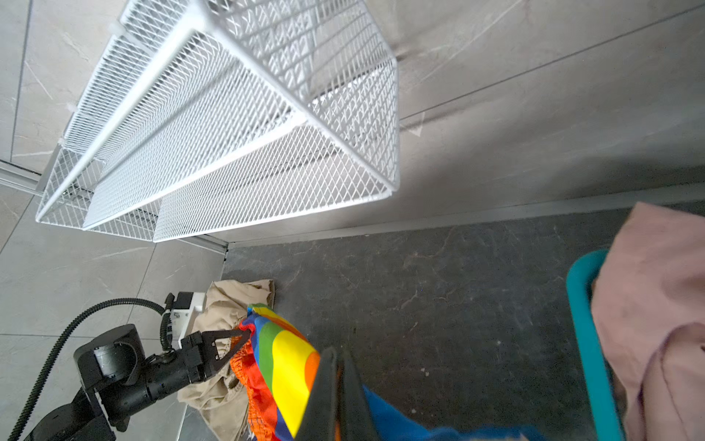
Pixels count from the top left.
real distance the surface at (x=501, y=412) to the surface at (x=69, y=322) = 85 cm
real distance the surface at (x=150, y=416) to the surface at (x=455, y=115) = 94 cm
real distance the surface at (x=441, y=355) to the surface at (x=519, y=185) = 25 cm
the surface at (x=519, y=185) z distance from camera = 32 cm
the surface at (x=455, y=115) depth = 23 cm
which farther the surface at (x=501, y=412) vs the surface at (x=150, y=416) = the surface at (x=150, y=416)
